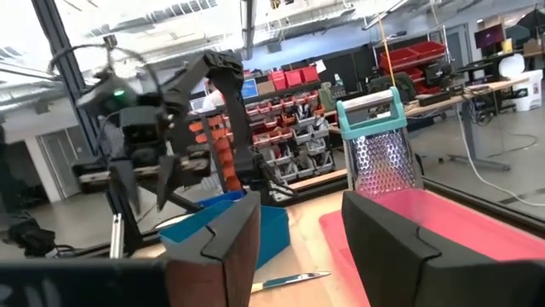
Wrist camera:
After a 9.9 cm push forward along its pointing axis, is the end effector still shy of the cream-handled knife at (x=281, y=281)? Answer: yes
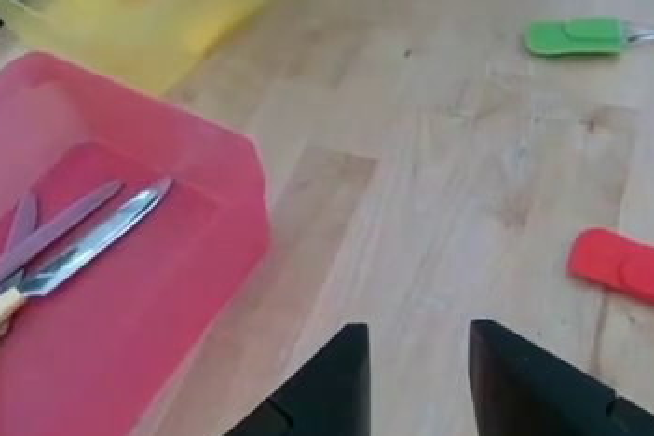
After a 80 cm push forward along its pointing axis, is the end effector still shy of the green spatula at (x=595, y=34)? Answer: no
